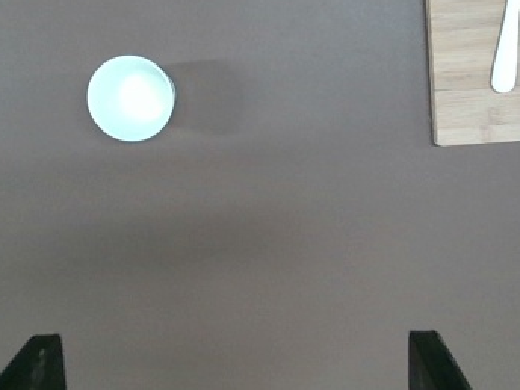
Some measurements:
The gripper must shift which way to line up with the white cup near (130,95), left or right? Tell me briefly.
To reach the white cup near (130,95), the hand has to go left.
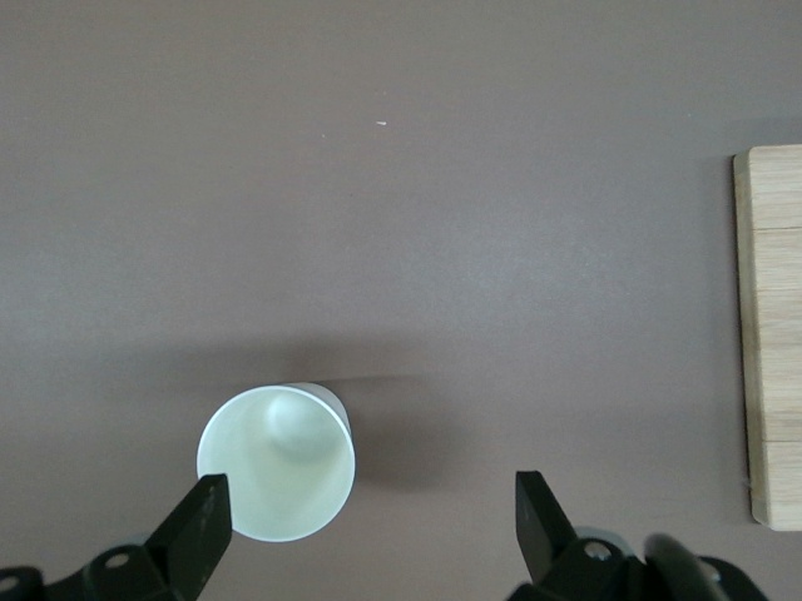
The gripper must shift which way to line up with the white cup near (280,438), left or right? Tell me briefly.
To reach the white cup near (280,438), the hand has to go left.
